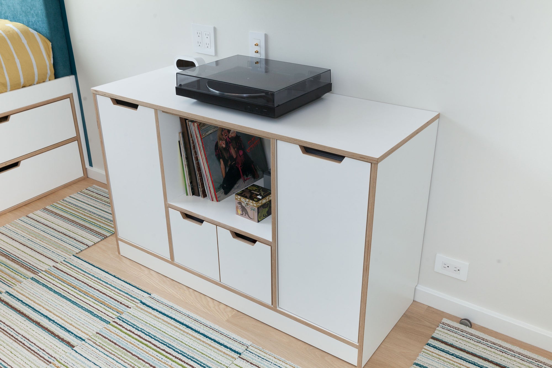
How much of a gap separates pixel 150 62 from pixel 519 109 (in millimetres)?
1664

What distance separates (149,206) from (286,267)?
0.69 meters

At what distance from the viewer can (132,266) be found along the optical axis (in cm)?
214

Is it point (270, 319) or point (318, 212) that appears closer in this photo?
point (318, 212)

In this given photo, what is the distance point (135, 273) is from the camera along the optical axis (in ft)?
6.87

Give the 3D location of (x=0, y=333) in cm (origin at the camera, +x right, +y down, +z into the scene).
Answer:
(-102, 55, 177)

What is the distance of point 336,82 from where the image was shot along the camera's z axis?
180cm

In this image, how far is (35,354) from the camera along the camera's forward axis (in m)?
1.67

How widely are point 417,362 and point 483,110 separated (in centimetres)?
86

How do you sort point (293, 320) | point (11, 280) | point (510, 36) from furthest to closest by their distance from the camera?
point (11, 280) → point (293, 320) → point (510, 36)

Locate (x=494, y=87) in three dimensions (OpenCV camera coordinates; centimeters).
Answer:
(68, -30, 149)

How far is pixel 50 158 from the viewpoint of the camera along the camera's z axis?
2691 mm

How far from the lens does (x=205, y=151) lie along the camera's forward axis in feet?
6.01

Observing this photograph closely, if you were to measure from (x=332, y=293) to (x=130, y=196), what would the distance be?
3.25ft

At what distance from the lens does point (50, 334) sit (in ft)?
5.76

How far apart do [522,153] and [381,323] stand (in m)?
0.73

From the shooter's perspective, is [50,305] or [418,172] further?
[50,305]

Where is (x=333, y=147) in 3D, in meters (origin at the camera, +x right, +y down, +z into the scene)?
(0.16, -0.10, 1.36)

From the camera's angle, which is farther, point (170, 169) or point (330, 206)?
point (170, 169)

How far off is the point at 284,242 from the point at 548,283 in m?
0.89

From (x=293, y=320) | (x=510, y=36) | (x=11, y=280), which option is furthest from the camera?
(x=11, y=280)

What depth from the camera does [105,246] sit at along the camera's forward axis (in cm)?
229

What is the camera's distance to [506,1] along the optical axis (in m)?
1.39
